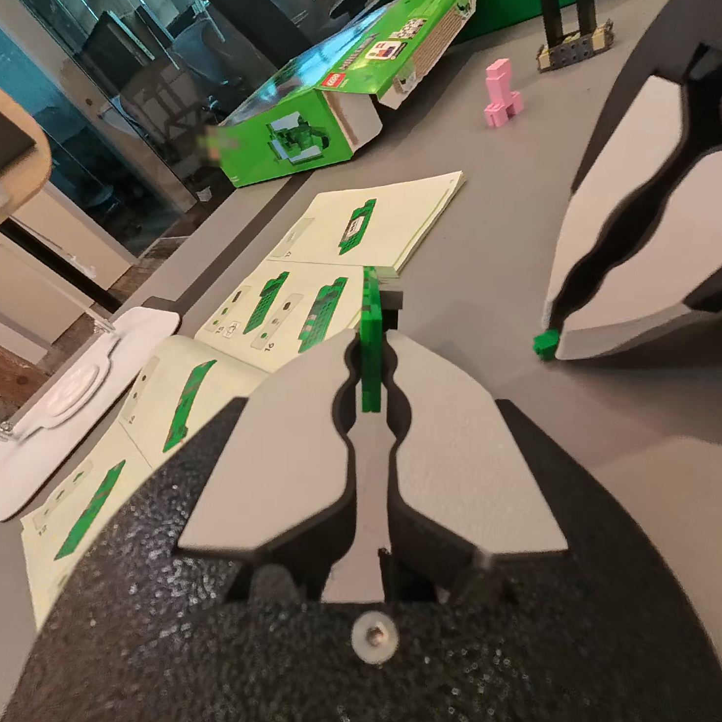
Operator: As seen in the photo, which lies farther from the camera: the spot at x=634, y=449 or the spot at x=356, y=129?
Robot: spot at x=356, y=129
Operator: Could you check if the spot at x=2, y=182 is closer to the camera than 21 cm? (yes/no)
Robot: no
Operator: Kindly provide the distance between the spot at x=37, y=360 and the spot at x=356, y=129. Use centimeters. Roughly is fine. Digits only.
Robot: 371
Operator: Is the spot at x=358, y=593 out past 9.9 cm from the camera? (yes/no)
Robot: yes
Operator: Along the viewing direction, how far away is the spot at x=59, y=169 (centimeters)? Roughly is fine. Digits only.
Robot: 315
